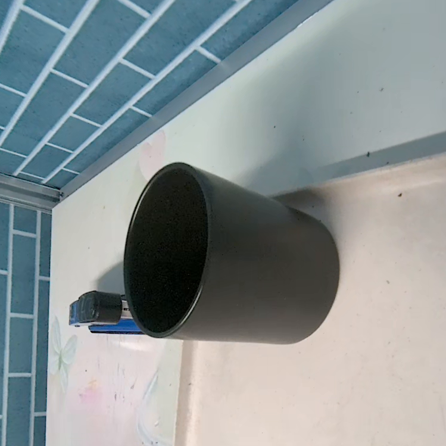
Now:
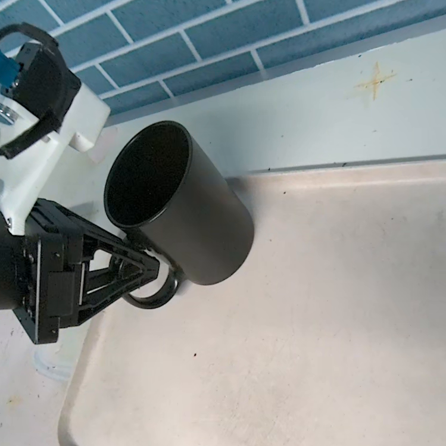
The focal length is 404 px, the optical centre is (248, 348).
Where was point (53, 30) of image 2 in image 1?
[62, 41]
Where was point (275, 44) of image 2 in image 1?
out of view
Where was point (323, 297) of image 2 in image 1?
out of view
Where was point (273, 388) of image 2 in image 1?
out of view
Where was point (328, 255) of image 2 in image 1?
out of view
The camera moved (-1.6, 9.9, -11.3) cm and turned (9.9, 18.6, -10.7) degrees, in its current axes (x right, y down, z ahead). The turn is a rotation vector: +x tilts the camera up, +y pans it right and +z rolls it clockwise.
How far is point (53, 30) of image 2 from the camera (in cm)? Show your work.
Same point in image 1: (62, 41)
Lens distortion: small, but non-square pixels can throw off triangulation
Depth ≈ 44.3 cm
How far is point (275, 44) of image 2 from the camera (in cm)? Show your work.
Same point in image 1: out of view, so can't triangulate
Depth ≈ 41.1 cm
